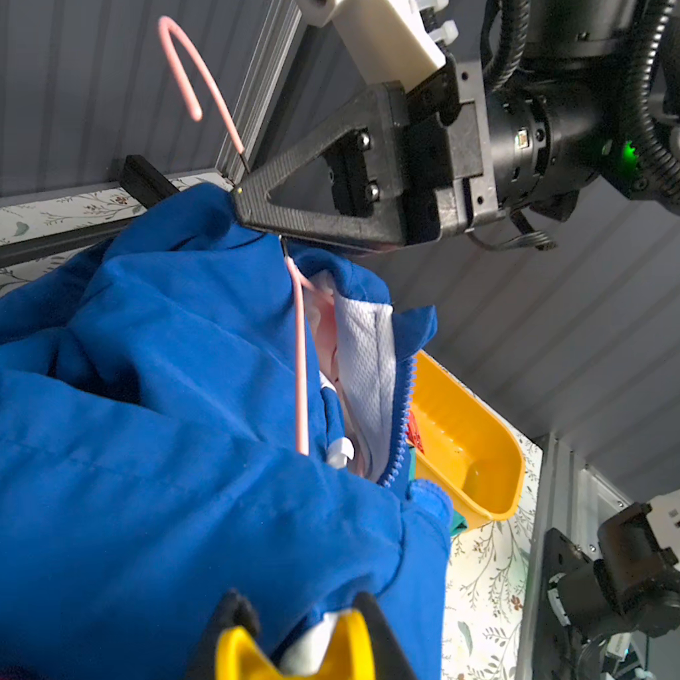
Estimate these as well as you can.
Which direction, left or right, aligns the end effector with the blue cloth located at (83, 482)?
=> left
how far forward along the approach axis is the blue cloth located at (83, 482) relative to the finger tips
[cm]
=> around 3.5 cm
